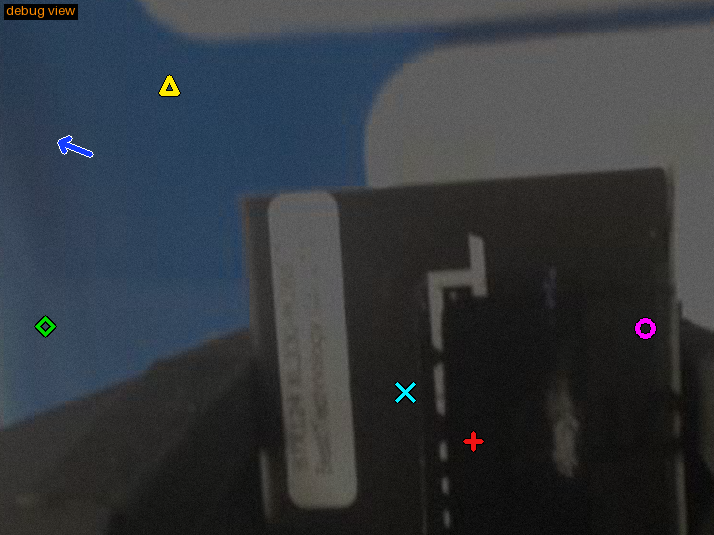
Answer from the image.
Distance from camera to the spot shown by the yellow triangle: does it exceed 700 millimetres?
no
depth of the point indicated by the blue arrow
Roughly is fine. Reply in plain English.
From the lens, the point indicated by the blue arrow is about 484 millimetres away.
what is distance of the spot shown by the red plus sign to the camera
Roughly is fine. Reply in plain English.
The spot shown by the red plus sign has a depth from the camera of 132 millimetres.
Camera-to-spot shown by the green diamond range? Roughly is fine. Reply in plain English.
The range from the camera to the spot shown by the green diamond is 504 millimetres.
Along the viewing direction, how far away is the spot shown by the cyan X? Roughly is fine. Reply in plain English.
From the viewpoint of this photo, the spot shown by the cyan X is 132 millimetres away.
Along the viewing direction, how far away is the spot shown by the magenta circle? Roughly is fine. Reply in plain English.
The spot shown by the magenta circle lies at roughly 130 millimetres from the camera.
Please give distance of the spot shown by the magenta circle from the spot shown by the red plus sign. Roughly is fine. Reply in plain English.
The spot shown by the magenta circle and the spot shown by the red plus sign sit about 22 millimetres from each other.
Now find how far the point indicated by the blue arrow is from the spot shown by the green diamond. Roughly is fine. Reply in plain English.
The straight-line distance between the spot shown by the green diamond and the point indicated by the blue arrow is 75 millimetres.
